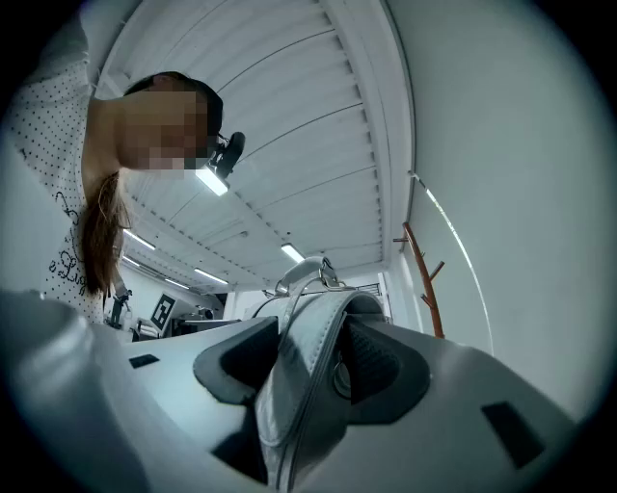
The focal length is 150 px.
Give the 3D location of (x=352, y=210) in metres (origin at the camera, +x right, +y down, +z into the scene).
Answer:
(0.663, -0.544, 2.146)

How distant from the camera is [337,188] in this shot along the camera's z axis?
5.937ft

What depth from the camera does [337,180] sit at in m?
1.71

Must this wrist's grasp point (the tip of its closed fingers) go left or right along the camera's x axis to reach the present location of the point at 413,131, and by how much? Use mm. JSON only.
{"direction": "right", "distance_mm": 866}

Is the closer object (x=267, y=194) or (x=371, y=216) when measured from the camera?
(x=267, y=194)

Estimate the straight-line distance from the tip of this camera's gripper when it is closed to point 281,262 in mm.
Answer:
3593

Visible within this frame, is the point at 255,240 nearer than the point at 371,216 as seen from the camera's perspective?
No

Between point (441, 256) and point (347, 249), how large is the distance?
82.16 inches

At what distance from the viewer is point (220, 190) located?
130.8cm

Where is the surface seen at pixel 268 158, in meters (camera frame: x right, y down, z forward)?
(-0.450, -0.974, 1.448)

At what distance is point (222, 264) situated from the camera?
3.74 metres

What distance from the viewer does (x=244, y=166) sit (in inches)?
59.32

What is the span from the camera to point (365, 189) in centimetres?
181.3

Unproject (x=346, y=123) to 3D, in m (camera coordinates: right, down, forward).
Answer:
(0.364, -1.186, 1.145)

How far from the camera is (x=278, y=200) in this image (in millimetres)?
1976

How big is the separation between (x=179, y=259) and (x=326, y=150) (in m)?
4.91

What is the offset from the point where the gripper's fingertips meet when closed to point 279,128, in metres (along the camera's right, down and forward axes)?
(-0.285, -1.201, 1.076)

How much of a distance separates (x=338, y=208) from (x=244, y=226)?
1630 millimetres

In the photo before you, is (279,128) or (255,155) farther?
(255,155)

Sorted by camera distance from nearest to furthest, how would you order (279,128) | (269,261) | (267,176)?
(279,128)
(267,176)
(269,261)

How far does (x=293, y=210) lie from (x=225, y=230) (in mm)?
1420

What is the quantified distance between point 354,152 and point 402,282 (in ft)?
7.32

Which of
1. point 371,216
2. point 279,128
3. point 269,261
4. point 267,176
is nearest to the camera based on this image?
point 279,128

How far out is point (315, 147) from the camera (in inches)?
53.63

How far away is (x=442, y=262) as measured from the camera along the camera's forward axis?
451mm

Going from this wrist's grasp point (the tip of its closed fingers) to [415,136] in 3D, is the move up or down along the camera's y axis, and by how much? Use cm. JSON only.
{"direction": "up", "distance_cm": 97.3}

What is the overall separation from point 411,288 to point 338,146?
95.41 inches
